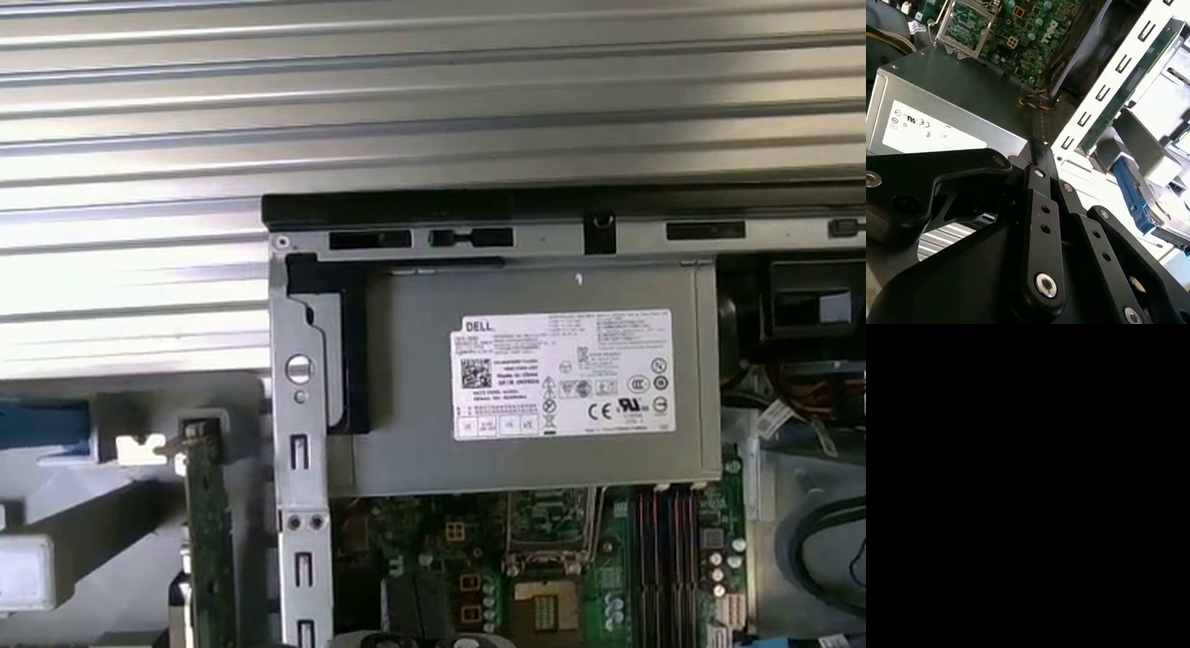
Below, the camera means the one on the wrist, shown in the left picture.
width of the white label at (x=548, y=375)?
Answer: 4.2cm
What's the depth of the white label at (x=548, y=375) in this frame?
Answer: 22.3cm
From the image, estimate how long the white label at (x=548, y=375) really is.
Answer: 7.7cm
